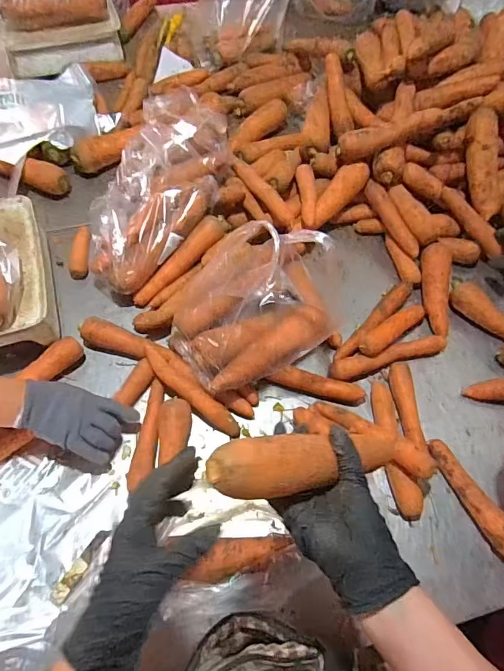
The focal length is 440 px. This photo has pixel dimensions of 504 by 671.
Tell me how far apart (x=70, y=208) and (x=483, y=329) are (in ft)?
2.693

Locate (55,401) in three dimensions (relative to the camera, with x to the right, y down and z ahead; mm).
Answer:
(-262, 89, 579)

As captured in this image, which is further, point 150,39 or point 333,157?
point 150,39

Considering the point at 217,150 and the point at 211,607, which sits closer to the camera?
the point at 211,607

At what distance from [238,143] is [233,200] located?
0.218 meters

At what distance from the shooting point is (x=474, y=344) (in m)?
0.770

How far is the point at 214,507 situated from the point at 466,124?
2.864 feet

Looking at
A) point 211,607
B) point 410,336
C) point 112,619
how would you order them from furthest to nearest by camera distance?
point 410,336 → point 211,607 → point 112,619

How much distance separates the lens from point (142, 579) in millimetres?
338

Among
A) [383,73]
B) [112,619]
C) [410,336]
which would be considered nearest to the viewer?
[112,619]

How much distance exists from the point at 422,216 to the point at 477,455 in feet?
1.409

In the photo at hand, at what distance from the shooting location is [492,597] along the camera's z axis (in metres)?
0.579

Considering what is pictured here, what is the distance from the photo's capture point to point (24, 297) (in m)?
0.675

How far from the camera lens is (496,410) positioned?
72.2 cm

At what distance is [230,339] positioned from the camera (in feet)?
1.966

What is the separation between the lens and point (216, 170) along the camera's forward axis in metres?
0.818

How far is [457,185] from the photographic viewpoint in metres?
0.911

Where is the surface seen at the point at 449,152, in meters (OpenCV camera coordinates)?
(0.393, -0.365, 0.895)

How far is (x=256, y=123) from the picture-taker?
0.953m

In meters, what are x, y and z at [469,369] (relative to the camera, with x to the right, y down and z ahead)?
(0.367, 0.059, 0.751)

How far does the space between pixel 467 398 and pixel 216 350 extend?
424mm

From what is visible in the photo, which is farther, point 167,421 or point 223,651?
point 167,421

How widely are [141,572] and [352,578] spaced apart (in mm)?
162
